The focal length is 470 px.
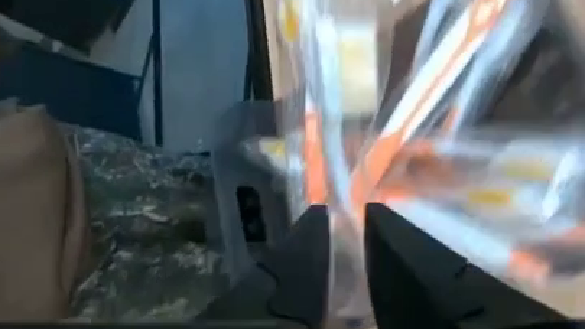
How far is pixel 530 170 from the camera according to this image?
5.93 inches

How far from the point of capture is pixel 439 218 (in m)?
0.167

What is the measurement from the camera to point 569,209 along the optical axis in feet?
0.461

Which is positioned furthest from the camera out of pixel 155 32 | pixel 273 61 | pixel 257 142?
pixel 155 32

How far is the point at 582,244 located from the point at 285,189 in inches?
6.62

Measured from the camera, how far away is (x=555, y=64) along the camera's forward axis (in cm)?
16.4

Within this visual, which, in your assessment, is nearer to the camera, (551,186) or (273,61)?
(551,186)

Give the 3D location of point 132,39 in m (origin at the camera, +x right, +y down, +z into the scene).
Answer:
(-0.871, -0.683, 2.531)

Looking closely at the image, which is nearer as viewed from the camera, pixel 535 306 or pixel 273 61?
pixel 535 306

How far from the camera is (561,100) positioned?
16.2 centimetres

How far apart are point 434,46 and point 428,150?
4.2cm

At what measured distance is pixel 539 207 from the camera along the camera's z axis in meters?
0.143

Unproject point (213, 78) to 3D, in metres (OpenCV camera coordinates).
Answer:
(-0.335, -0.367, 1.980)

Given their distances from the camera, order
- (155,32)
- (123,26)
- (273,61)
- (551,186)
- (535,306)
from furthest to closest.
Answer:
(123,26), (155,32), (273,61), (551,186), (535,306)

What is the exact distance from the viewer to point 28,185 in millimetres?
454

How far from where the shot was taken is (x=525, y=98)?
0.166 m

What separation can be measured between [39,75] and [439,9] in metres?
2.470

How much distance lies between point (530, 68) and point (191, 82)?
6.639ft

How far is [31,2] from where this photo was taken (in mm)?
2590

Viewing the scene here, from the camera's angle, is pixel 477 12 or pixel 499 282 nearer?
pixel 499 282

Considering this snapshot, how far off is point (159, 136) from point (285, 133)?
2.015 m

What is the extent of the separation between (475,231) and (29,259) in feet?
1.371

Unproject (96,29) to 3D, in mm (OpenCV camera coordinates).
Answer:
(-1179, -815, 2793)
